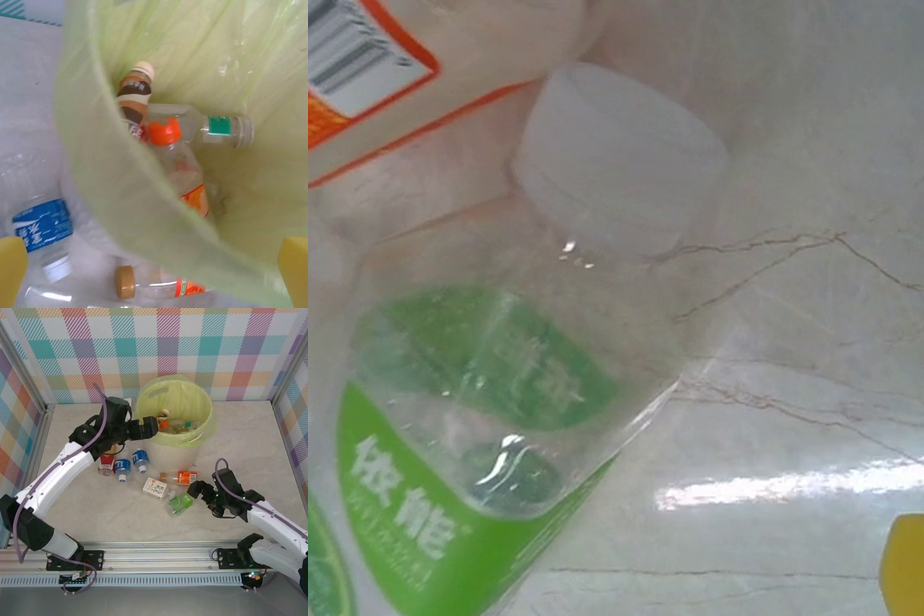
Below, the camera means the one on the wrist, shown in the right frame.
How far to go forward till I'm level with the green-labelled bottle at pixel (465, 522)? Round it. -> 0.02 m from the fingertips.
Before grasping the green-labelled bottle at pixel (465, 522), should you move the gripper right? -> No
